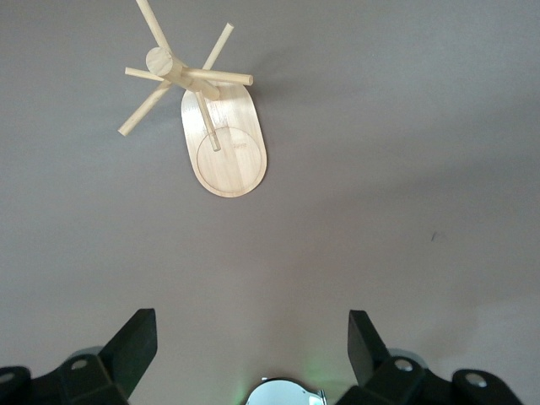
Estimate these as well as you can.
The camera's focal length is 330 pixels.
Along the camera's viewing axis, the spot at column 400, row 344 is 700 mm out.
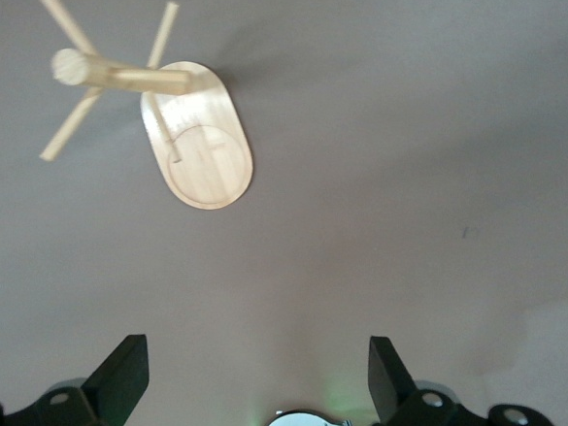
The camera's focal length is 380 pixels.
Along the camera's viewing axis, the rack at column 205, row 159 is 568 mm out.
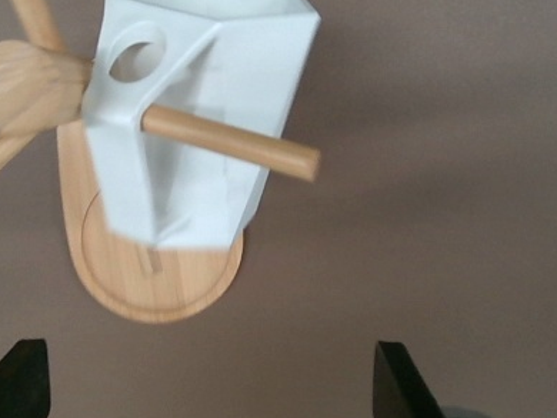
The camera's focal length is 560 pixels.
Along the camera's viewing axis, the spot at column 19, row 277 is 438 mm out.
